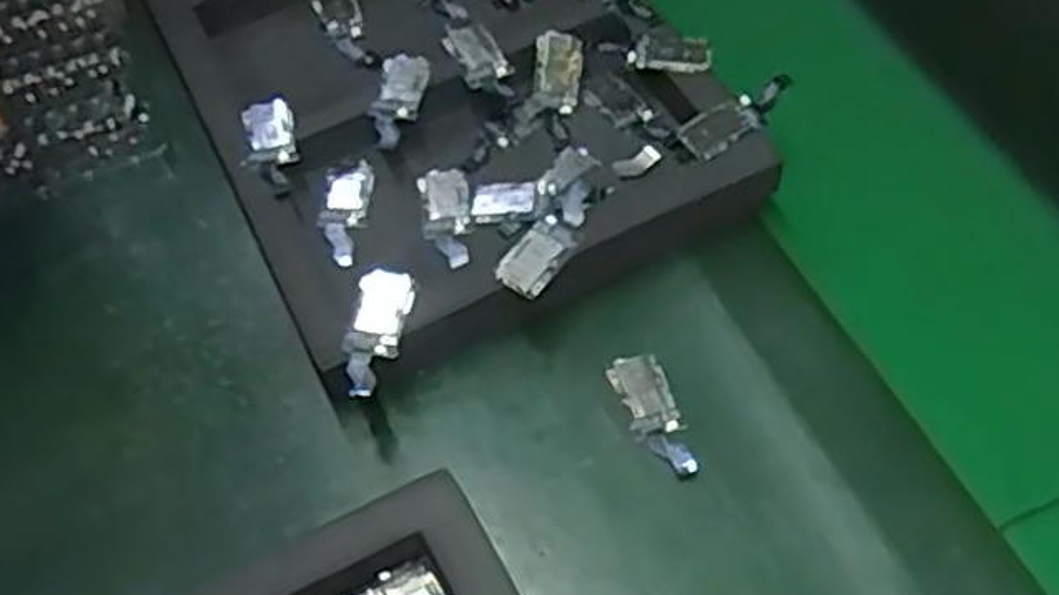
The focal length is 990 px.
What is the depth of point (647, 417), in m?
0.409
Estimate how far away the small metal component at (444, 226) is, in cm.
45.6
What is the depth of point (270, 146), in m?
0.452
